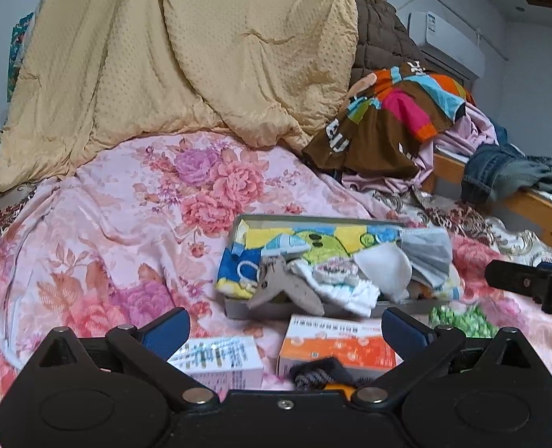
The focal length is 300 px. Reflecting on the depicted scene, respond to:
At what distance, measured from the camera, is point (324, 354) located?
290 millimetres

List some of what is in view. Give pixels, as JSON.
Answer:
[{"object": "bed", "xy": [96, 234]}]

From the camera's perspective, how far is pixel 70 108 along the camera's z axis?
0.693 meters

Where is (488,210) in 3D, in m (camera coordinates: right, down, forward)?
(0.491, -0.037, 0.561)

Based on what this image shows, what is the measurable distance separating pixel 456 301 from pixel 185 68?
3.121 feet

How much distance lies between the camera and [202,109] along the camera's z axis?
2.628ft

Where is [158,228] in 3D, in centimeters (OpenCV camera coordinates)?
(-20.4, 0.6, 49.1)

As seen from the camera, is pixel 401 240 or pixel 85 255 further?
pixel 401 240

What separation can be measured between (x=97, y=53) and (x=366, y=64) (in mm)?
891

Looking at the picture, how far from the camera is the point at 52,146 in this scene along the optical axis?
24.10 inches

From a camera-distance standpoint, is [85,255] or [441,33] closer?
[85,255]

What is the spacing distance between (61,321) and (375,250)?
412 millimetres

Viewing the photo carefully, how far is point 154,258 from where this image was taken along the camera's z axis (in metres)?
0.437

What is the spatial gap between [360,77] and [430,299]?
29.89 inches

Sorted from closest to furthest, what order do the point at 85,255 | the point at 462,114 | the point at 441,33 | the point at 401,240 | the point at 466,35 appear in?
1. the point at 85,255
2. the point at 401,240
3. the point at 462,114
4. the point at 441,33
5. the point at 466,35

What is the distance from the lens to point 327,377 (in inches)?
9.76

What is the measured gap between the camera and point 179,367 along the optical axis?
252mm

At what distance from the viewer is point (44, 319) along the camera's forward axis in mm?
217
